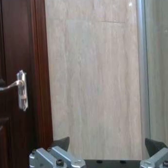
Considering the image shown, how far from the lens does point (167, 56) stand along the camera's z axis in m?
0.722

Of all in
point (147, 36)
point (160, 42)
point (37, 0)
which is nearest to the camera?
point (37, 0)

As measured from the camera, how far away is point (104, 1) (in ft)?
2.680

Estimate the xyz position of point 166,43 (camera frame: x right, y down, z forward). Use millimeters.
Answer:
(394, -147, 732)

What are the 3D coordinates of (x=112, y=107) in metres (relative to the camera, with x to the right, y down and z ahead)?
(0.149, 0.089, 0.811)

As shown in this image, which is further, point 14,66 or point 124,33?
point 124,33

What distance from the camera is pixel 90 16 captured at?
793 mm

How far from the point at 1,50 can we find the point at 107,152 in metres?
0.624

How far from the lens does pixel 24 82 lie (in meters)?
0.777

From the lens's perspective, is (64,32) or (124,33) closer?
(64,32)

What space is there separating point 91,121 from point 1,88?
0.428 meters

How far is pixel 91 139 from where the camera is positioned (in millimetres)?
772

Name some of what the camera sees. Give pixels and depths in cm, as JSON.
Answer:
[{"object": "wall", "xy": [107, 144], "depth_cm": 79.7}]

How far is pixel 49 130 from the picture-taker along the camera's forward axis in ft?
2.301

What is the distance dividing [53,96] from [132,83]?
0.422 m

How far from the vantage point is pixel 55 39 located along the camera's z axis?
0.743m

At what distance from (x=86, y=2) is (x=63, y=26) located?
0.148 m

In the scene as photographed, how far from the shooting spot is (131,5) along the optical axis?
2.830 feet
